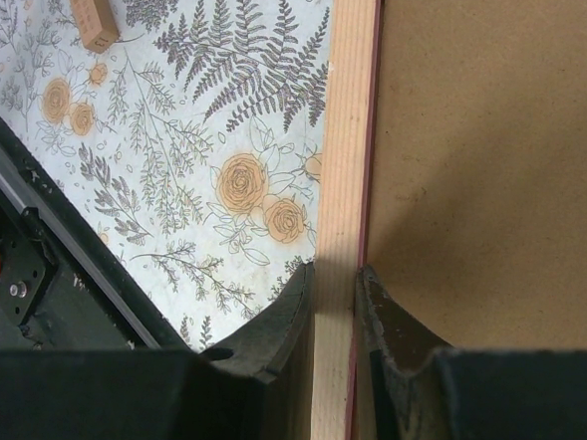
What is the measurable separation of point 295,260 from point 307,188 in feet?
0.14

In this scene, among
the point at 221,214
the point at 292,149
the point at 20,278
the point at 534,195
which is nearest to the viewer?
the point at 534,195

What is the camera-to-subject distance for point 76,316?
36.2 cm

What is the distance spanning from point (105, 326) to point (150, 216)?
95 millimetres

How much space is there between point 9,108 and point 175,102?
0.21 m

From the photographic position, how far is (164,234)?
1.043ft

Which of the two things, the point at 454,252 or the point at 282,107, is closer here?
the point at 454,252

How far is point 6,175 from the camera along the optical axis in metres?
0.42

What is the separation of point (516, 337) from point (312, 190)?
0.490 feet

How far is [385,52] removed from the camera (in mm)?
152

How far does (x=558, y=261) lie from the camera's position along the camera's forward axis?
0.13m

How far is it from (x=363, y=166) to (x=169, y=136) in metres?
0.21

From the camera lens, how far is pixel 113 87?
1.158 feet

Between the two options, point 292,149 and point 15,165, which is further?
point 15,165

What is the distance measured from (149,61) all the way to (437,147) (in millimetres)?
262

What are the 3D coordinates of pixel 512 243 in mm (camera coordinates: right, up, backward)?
(72, -8, -135)

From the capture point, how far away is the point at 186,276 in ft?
1.00

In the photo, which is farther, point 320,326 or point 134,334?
point 134,334

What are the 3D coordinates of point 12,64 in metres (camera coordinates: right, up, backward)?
(-0.261, 0.146, -0.428)

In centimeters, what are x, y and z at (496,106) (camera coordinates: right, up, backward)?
(6.8, 3.8, -13.7)

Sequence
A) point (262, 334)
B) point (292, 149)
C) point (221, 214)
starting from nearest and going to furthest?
1. point (262, 334)
2. point (292, 149)
3. point (221, 214)

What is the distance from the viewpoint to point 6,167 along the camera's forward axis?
16.80 inches

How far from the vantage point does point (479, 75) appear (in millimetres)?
139
